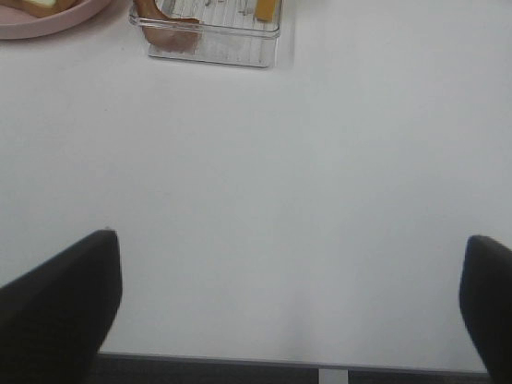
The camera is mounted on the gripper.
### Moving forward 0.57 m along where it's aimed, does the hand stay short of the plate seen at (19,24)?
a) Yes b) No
b

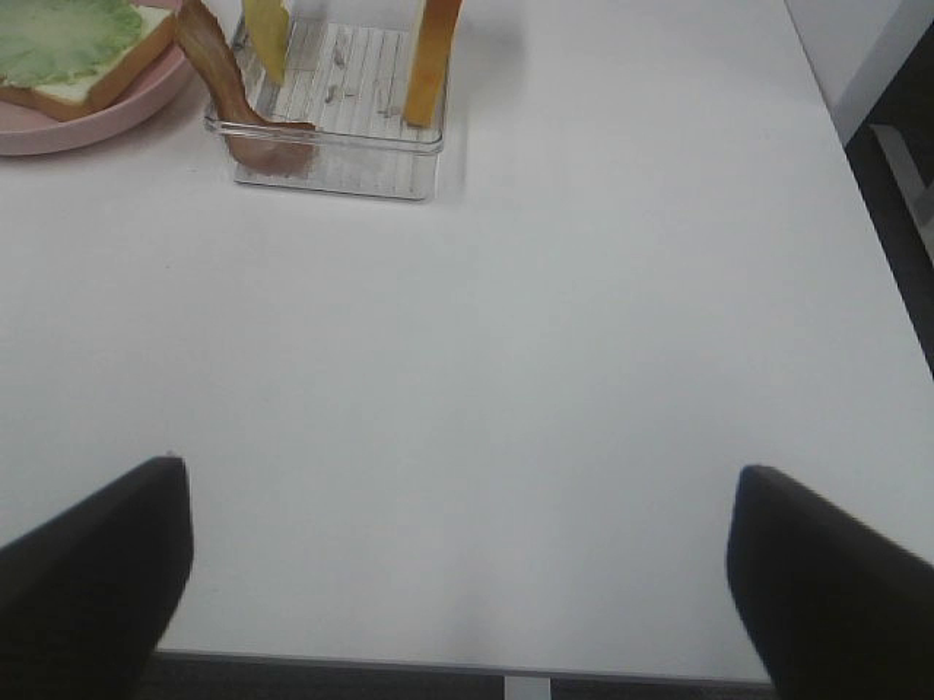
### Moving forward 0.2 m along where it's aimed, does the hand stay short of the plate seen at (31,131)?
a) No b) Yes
b

